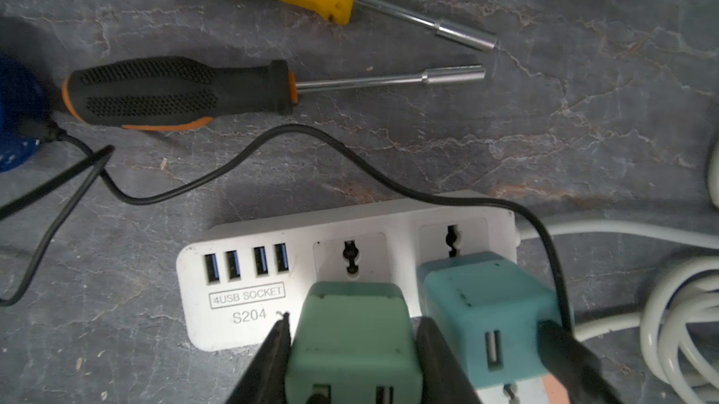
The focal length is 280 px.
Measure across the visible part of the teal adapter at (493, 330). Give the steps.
True size ≈ 5.1 cm
Opposite edges: (479, 253), (504, 383)
Size in the image = sqrt((504 - 479)^2 + (383 - 253)^2) = 132 px
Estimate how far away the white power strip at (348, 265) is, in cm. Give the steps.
True size ≈ 15.8 cm
Opposite edges: (181, 294), (516, 238)
Size in the image = sqrt((516 - 181)^2 + (294 - 238)^2) = 340 px
Depth = focal length * true size / size in the image = 280 * 15.8 / 340 = 13.0 cm
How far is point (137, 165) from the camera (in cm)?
14.8
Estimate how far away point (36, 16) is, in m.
0.139
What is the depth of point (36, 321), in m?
0.150
